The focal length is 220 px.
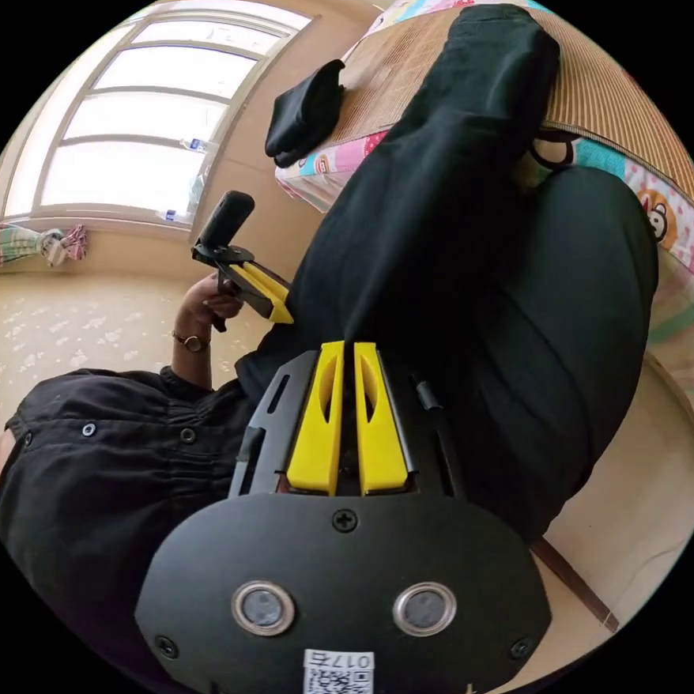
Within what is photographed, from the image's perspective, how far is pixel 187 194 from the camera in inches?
36.86

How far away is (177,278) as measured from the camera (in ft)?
3.58

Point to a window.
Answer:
(140,130)

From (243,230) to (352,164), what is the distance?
108.2cm

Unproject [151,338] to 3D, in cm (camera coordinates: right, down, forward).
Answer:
(-73.8, -3.5, 64.1)

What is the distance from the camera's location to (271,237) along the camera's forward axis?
49.95 inches

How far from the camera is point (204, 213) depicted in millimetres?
984

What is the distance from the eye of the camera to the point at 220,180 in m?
0.92

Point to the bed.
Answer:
(636,104)

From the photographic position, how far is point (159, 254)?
0.95 metres

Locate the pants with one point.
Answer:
[470,239]

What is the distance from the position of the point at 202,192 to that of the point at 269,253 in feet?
1.90

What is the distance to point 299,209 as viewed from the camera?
1.23m

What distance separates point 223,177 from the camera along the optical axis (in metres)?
0.92

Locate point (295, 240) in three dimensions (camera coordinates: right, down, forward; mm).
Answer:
(-341, -702, 1345)
